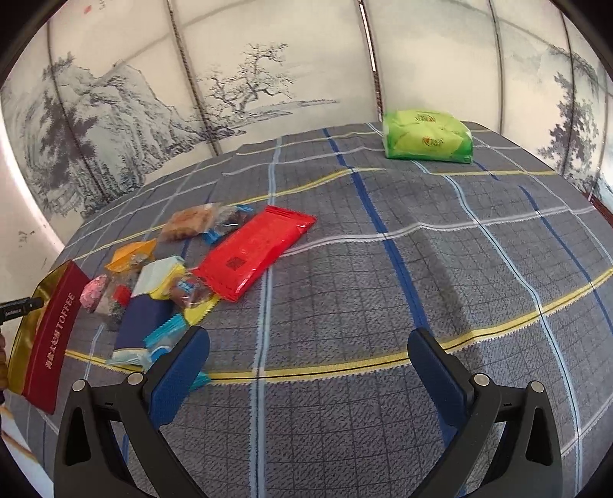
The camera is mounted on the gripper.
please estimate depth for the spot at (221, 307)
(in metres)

Approx. 0.176 m.

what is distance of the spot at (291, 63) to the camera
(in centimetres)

Approx. 45.3 cm.

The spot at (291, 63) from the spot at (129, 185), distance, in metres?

Approx. 0.660 m.

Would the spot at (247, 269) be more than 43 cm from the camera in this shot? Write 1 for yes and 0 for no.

0

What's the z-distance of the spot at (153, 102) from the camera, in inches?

Approx. 18.3 in.

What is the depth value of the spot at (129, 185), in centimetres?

Approx. 62.7 cm.

